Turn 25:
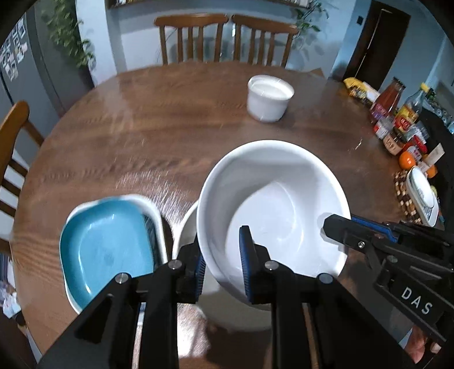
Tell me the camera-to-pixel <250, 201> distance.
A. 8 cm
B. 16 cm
B
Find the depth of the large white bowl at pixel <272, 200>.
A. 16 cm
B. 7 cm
A
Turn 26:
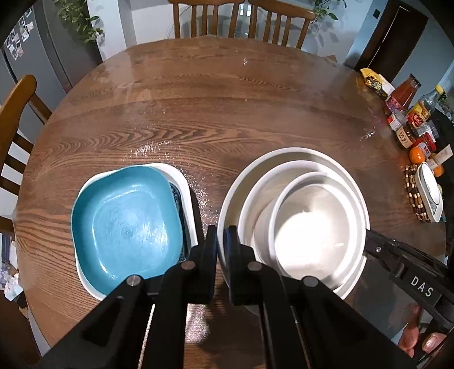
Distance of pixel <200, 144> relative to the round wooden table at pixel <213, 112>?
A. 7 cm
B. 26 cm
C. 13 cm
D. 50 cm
A
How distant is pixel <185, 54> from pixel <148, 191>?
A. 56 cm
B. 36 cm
B
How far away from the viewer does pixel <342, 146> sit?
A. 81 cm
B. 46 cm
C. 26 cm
C
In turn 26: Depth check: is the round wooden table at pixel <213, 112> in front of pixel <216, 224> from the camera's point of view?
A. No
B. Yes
A
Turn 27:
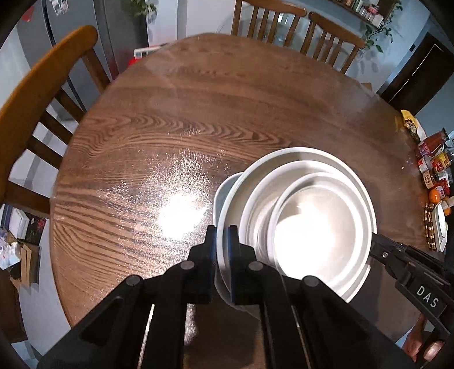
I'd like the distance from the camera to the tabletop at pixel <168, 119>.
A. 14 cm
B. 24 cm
B
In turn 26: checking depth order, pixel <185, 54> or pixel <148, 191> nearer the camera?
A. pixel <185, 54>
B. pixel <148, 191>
B
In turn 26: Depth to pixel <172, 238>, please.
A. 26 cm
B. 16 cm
B
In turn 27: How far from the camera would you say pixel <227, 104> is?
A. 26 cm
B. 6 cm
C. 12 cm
A
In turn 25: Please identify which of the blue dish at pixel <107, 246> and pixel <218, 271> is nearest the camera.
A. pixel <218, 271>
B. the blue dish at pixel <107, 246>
A
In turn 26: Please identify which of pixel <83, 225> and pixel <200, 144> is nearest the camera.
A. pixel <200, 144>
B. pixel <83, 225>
B
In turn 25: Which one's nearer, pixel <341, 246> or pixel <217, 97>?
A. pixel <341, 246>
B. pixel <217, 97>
A
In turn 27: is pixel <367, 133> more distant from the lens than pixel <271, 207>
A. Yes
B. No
A
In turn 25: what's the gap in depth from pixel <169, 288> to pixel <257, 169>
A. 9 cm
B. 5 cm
A
